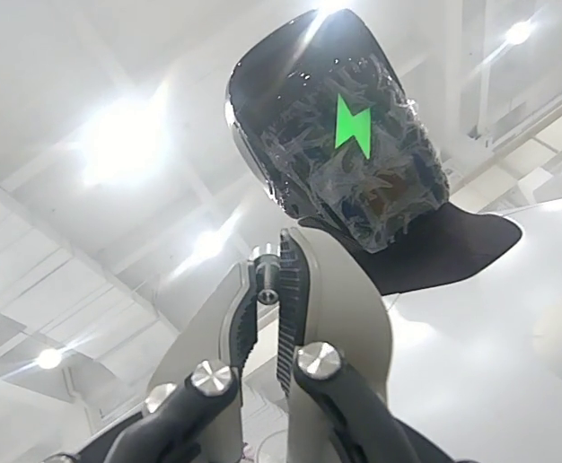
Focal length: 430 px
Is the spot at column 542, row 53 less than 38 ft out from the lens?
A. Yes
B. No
A
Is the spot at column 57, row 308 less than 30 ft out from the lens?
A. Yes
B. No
A
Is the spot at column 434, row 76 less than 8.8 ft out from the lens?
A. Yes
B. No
B
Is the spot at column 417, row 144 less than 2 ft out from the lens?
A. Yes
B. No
A
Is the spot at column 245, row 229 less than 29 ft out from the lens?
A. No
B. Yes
B
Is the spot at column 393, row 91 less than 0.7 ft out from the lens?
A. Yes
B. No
B
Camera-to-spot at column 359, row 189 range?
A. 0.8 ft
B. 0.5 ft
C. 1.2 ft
C
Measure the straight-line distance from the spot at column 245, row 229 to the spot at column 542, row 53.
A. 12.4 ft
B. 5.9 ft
A
